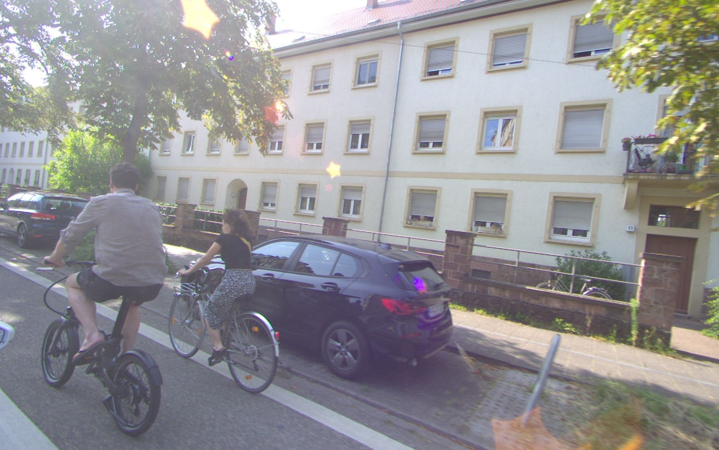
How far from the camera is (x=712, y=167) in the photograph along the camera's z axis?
334cm

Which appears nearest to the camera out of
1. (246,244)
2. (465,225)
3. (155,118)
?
(246,244)

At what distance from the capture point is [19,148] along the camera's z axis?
41.6 m

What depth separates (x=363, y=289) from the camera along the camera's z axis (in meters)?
4.03

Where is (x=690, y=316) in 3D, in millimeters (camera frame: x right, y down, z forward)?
(9545, 2263, 10716)

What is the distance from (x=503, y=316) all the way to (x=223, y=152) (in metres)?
19.7

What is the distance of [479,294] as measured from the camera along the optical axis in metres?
7.95

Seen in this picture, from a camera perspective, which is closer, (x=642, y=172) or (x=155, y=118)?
(x=155, y=118)

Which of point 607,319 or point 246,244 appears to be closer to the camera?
point 246,244

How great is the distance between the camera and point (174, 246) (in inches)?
98.7

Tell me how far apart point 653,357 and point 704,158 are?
13.0 ft

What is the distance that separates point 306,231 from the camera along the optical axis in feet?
60.8

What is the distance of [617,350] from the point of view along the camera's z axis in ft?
20.2

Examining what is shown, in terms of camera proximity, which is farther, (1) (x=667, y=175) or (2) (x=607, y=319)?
(1) (x=667, y=175)

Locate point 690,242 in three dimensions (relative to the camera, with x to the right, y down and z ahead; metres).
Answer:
(9.78, 0.20, 10.97)

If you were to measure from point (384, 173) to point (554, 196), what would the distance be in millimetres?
6781

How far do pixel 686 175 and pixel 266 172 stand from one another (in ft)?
57.5

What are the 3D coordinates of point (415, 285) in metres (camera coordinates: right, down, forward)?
(0.62, 0.55, 4.23)

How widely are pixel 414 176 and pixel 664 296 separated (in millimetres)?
10231

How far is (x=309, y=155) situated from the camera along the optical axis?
18633 mm

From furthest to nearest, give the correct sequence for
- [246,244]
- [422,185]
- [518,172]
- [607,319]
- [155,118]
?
[422,185], [518,172], [155,118], [607,319], [246,244]

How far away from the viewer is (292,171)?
19.2m

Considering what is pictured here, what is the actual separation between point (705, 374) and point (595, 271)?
19.6ft
